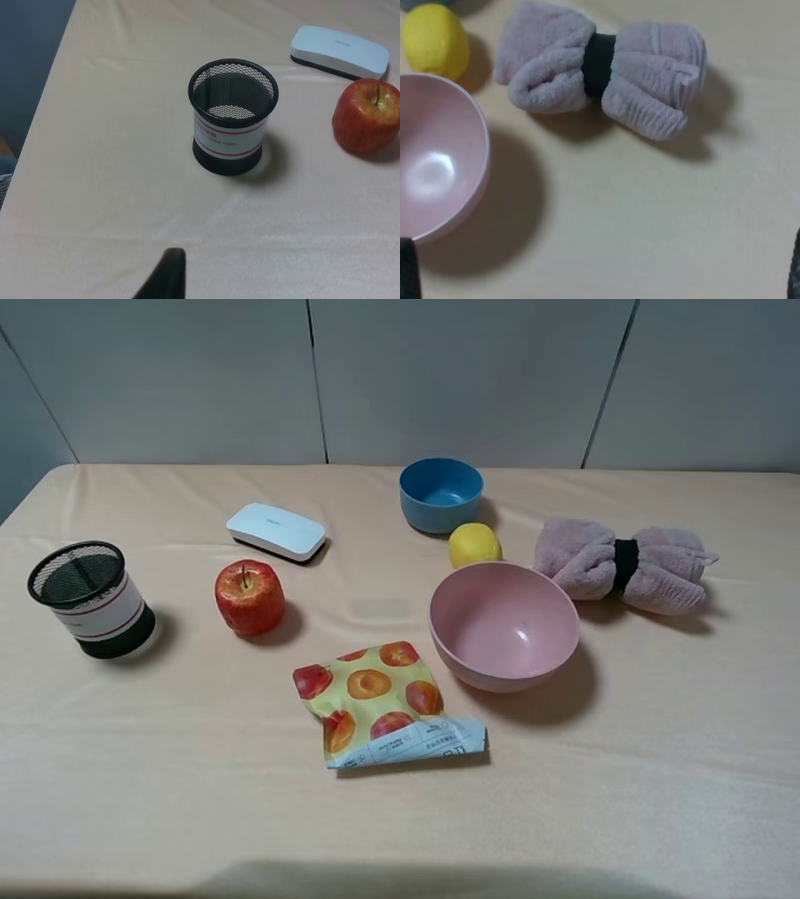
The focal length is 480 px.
**How far ahead of your fingertips is the pink bowl at pixel (401, 159), counting only the way the gripper faces? Report lengths in cm. Answer in a sentence.**
The approach depth from the fingertips to the pink bowl at pixel (401, 159) is about 31.9cm.

**Does the pink bowl at pixel (401, 159) lie left or right of the jaws? Answer in a sentence.**
The pink bowl at pixel (401, 159) lies to the gripper's left.

